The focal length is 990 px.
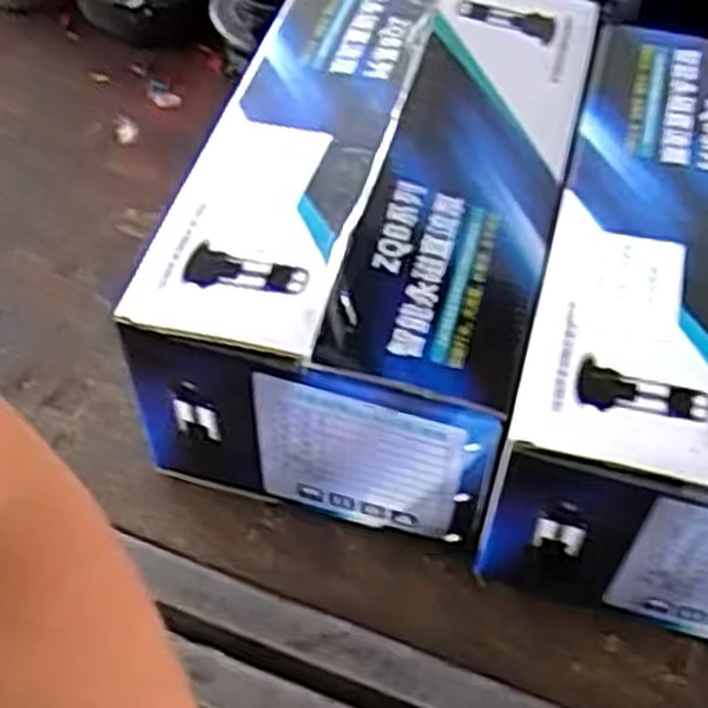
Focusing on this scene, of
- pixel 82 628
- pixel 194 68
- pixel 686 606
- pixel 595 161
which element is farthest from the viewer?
pixel 194 68

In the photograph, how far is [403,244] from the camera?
1.990 ft

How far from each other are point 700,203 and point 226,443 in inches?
13.69

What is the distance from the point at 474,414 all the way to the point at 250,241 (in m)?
0.174

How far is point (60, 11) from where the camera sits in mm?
1002

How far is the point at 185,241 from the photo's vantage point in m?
0.612

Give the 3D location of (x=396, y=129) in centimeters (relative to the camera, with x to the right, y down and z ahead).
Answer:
(2.9, -15.0, 66.7)

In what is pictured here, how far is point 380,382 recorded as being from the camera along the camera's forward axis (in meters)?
0.549

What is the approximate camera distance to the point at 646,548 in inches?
22.22

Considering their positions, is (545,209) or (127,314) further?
(545,209)

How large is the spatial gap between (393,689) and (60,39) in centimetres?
72.1

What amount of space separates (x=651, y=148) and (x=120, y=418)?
1.403 feet

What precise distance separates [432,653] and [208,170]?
0.343 m

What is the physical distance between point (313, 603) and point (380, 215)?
25.8 centimetres

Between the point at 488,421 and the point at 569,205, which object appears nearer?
the point at 488,421

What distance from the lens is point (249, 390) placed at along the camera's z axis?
0.591 meters

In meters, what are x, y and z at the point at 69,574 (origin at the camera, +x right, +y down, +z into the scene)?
(-0.108, 0.085, 0.383)

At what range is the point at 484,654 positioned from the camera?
25.11 inches

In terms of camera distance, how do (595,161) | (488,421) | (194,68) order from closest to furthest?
(488,421), (595,161), (194,68)

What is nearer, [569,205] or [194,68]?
[569,205]

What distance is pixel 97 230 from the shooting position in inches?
33.53

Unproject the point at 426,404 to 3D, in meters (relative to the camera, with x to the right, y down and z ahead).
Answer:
(0.041, 0.028, 0.551)

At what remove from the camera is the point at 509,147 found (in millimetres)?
666
